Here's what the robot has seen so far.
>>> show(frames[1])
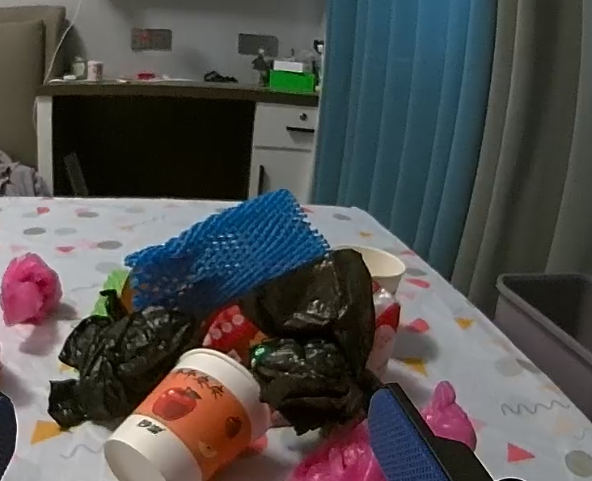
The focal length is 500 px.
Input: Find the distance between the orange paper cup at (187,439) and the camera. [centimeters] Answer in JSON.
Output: {"estimate_cm": 23.6}
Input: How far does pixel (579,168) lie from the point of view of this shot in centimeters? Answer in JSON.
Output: {"estimate_cm": 59.8}
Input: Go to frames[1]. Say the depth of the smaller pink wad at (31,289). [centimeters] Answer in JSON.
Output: {"estimate_cm": 37.1}
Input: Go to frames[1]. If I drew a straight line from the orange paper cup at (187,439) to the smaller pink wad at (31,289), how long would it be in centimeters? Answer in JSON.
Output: {"estimate_cm": 22.4}
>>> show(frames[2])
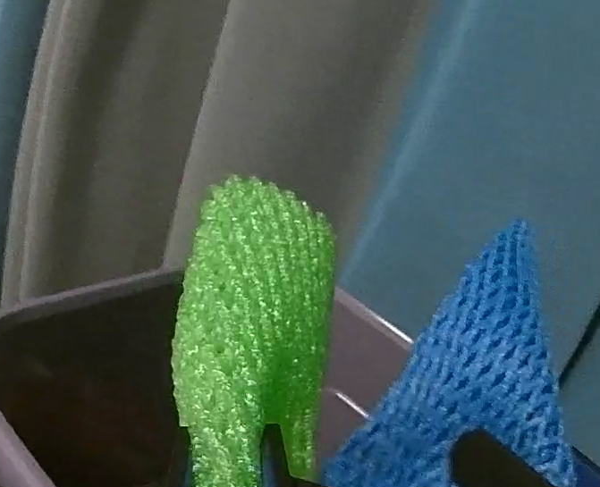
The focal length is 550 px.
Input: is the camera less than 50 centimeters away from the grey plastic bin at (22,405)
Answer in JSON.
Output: {"estimate": true}
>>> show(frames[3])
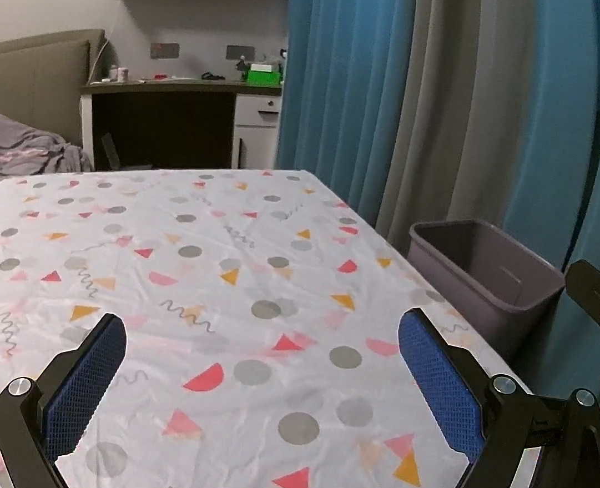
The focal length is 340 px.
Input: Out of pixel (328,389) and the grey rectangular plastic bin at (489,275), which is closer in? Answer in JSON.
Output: {"estimate": "pixel (328,389)"}
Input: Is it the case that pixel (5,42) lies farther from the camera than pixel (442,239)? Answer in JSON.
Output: {"estimate": true}
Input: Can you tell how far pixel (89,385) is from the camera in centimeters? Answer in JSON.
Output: {"estimate_cm": 7.6}
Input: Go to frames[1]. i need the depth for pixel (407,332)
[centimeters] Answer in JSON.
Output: {"estimate_cm": 47.9}
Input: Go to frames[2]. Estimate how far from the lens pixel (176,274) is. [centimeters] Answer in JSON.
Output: {"estimate_cm": 29.0}
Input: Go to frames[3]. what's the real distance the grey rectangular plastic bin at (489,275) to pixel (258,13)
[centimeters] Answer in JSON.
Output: {"estimate_cm": 189.1}
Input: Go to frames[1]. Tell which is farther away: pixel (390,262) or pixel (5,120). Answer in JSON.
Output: {"estimate": "pixel (5,120)"}
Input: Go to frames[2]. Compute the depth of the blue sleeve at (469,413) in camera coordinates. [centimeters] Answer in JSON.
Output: {"estimate_cm": 14.9}
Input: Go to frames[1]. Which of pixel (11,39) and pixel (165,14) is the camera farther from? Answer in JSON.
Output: {"estimate": "pixel (165,14)"}
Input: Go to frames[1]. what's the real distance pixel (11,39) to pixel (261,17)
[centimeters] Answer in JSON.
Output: {"estimate_cm": 103.5}
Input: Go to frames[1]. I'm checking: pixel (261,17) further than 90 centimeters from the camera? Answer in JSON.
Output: {"estimate": true}
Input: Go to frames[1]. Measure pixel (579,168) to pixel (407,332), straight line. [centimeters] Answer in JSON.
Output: {"estimate_cm": 36.3}
